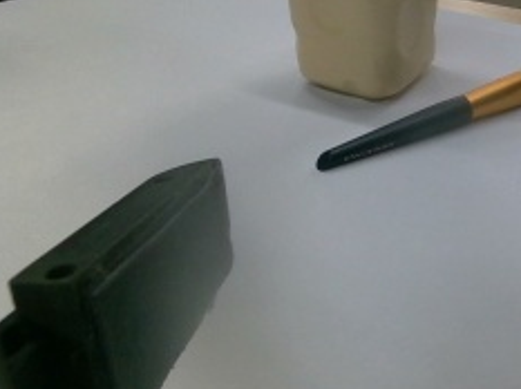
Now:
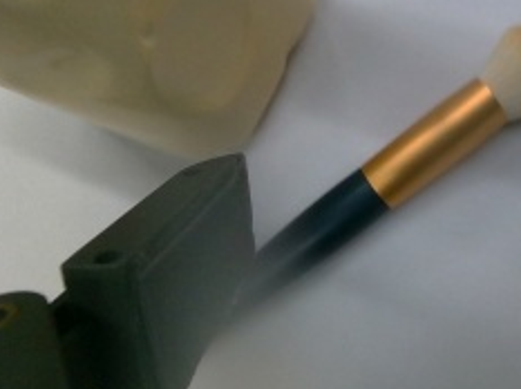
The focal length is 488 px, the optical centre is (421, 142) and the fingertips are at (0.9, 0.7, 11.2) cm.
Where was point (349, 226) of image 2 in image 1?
[448, 117]
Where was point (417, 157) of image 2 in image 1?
[492, 94]
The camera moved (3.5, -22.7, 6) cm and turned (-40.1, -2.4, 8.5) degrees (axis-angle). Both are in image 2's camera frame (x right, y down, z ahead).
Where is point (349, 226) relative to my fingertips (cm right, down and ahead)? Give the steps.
In image 1: (448, 117)
Lens distortion: small
Without the rotation = (448, 117) rotated by (40.1, 2.4, -8.5) degrees = (445, -321)
Parallax in y = -321 − 226 = -547 px
Pixels from centre = -321 − 142 = -463 px
Depth = (focal length × move down − pixels from centre × move ahead) / parallax = (488 × (-22.7) − (-463) × 6) / (-547) = (-11077.6 − (-2778)) / (-547) = -8299.6 / (-547) = 15.2 cm
Right of the camera = (x − centre x) × depth / focal length = (349 − 421) × 15.2 / 488 = -2.2 cm
Down from the camera = (y − centre y) × depth / focal length = (226 − 142) × 15.2 / 488 = 2.6 cm
Offset = (right, down, depth) − fingertips = (-2.2, 2.6, 15.2) − (0.9, 0.7, 11.2) = (-3.1, 1.9, 4.0) cm
Is that point where the fingertips would close? no
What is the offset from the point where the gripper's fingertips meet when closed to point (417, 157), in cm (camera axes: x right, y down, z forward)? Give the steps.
In image 1: (492, 94)
Lens distortion: small
Without the rotation = (492, 94) rotated by (40.1, 2.4, -8.5) degrees = (504, -380)
Parallax in y = -380 − 157 = -537 px
Pixels from centre = -380 − 142 = -522 px
Depth = (focal length × move down − pixels from centre × move ahead) / parallax = (488 × (-22.7) − (-522) × 6) / (-537) = (-11077.6 − (-3132)) / (-537) = -7945.6 / (-537) = 14.8 cm
Right of the camera = (x − centre x) × depth / focal length = (417 − 421) × 14.8 / 488 = -0.1 cm
Down from the camera = (y − centre y) × depth / focal length = (157 − 142) × 14.8 / 488 = 0.5 cm
Offset = (right, down, depth) − fingertips = (-0.1, 0.5, 14.8) − (0.9, 0.7, 11.2) = (-1.0, -0.2, 3.6) cm
Is that point where the fingertips would close? no
